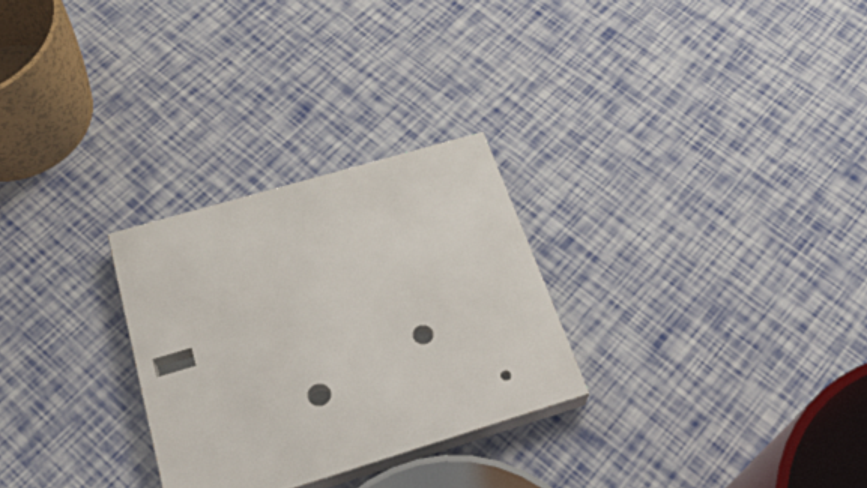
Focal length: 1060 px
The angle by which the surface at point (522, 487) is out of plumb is 52 deg.
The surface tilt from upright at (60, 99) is 5 deg.
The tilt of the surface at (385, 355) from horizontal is 0 deg.
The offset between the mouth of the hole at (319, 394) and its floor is 1.1cm.
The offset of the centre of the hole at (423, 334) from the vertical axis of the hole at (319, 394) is 6.2cm.
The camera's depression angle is 63 deg.
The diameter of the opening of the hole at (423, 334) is 1.1cm.
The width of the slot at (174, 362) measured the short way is 1.1cm.
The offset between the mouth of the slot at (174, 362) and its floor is 1.2cm.
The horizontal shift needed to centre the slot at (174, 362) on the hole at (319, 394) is 7.7cm.
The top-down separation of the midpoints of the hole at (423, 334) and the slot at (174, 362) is 12.8cm.
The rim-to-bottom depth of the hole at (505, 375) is 0.6cm.
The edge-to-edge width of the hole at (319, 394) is 1.2cm.
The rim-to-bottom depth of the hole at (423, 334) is 0.9cm.
